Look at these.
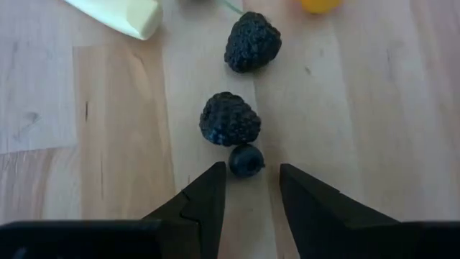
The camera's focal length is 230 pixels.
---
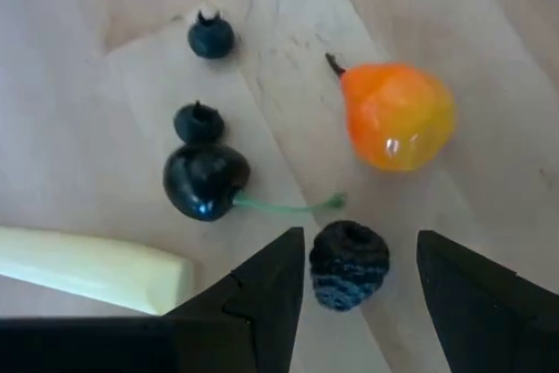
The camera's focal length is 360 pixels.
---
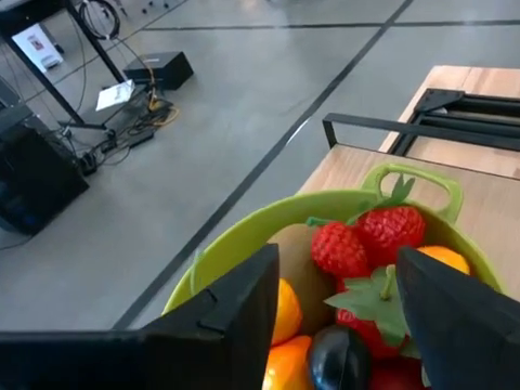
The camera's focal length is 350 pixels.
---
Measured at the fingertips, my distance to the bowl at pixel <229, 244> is 9.6 cm.
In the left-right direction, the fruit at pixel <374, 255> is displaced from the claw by 1.9 cm right.
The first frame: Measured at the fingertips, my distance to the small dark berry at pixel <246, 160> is 1.1 cm.
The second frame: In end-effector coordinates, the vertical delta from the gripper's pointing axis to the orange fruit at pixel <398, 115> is 3.9 cm up.
